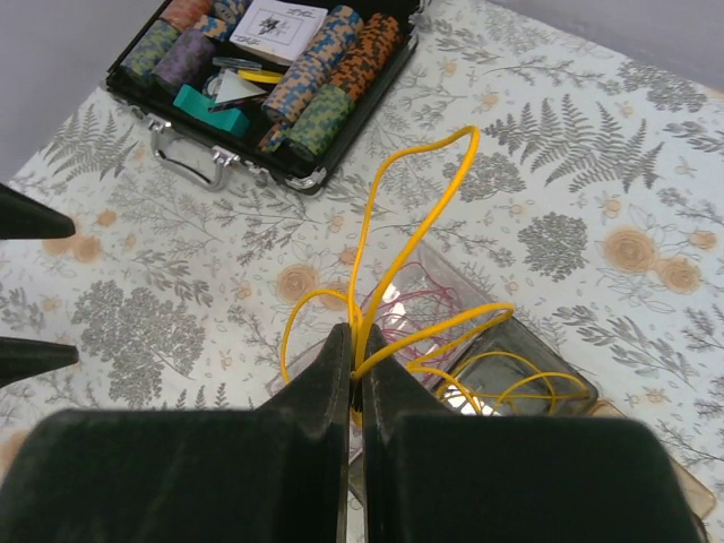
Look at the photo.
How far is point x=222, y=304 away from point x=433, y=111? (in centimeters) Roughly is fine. 28 cm.
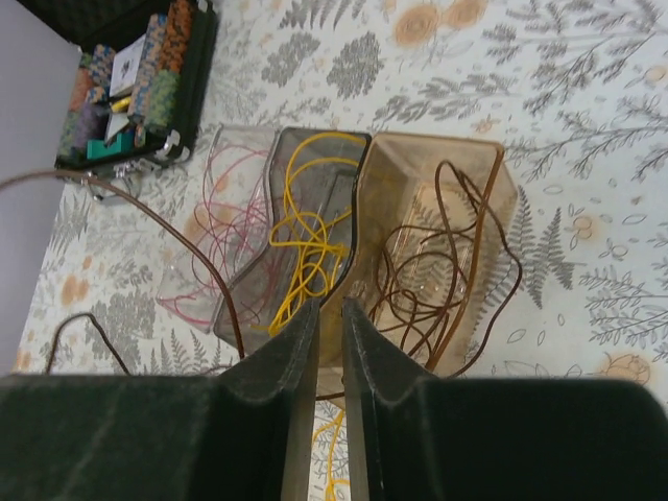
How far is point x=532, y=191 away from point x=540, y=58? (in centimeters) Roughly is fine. 9 cm.
